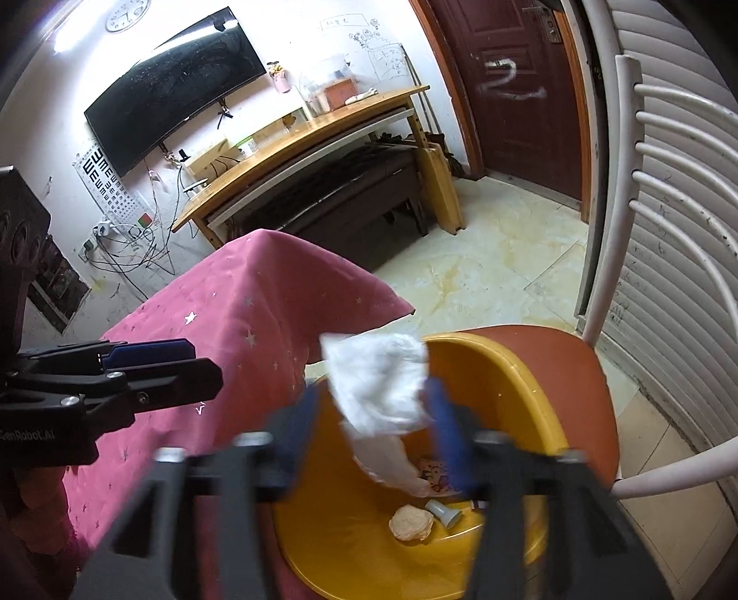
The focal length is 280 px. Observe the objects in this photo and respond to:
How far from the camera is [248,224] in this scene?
1.185 metres

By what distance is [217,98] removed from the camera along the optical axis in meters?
0.967

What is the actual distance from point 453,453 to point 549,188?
164.7 centimetres

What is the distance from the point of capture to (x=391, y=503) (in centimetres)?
32.1

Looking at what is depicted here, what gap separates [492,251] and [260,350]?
47.15 inches

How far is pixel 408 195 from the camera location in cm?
119.2

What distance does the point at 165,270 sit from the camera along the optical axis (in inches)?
54.49

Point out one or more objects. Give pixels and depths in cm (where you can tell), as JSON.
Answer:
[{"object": "small grey cone", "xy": [443, 510], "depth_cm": 29.6}, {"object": "picture card", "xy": [436, 476]}, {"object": "wooden desk", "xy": [300, 153], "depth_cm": 85.1}, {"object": "crumpled white tissue", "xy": [378, 383], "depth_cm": 12.3}, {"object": "yellow basin", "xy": [508, 365], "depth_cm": 19.2}, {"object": "red-brown chair seat", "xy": [586, 383], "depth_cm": 32.3}]

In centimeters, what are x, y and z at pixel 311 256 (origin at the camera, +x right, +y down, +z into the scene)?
(-6.5, -6.3, 30.1)

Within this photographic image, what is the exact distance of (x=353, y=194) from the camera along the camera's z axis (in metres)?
1.065

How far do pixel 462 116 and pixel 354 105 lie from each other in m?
0.737

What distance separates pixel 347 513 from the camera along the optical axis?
0.885ft

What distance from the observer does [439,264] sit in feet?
4.064

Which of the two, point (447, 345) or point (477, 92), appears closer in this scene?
point (447, 345)

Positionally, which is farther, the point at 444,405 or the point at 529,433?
the point at 529,433

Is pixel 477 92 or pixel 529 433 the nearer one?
pixel 529 433

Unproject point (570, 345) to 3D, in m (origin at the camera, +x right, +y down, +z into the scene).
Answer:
(0.326, 0.049, 0.375)

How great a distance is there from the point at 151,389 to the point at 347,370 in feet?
0.283
